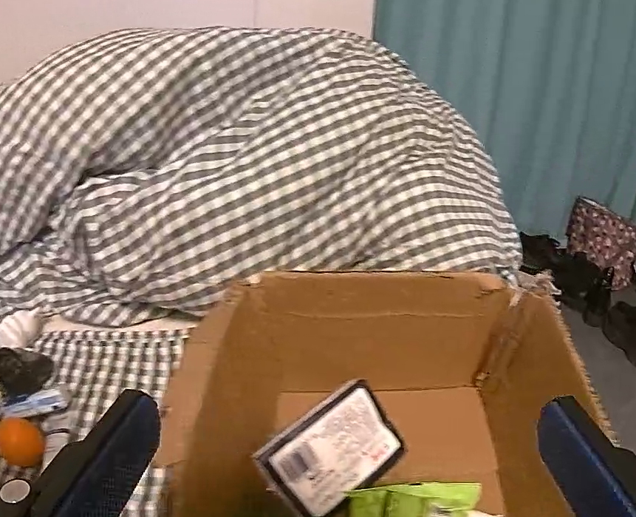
Q: From this vantage point, how far off is pixel 221,102 in centimetres? Tell me briefly.
A: 51.4 centimeters, roughly.
Q: Where along the depth axis is pixel 485,485, counting from the camera in centimetres? Tell me briefly.
A: The camera is 34.7 centimeters from pixel 485,485.
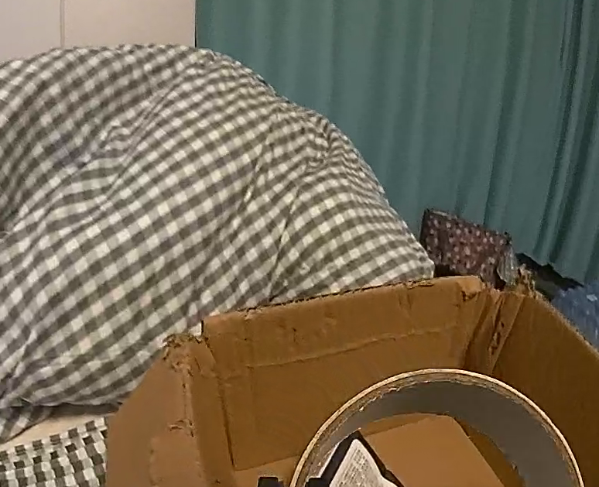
Q: From this vantage point, how far off is pixel 53,102 in centimetres? Tell me briefly.
A: 38.3 centimeters, roughly.
Q: Where along the depth axis is pixel 452,362, counting from the camera in centimetres? Tell me briefly.
A: The camera is 37.2 centimeters from pixel 452,362.
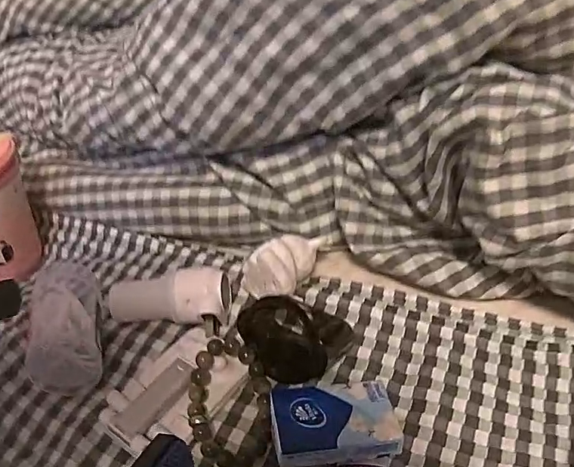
Q: From this vantage point, how far off is pixel 236,302 in centimetres? Tell me briefly.
A: 37.6 centimeters, roughly.
Q: Where along the depth axis is pixel 176,17, counting from the camera in centimetres? Tell me briefly.
A: The camera is 33.8 centimeters from pixel 176,17.
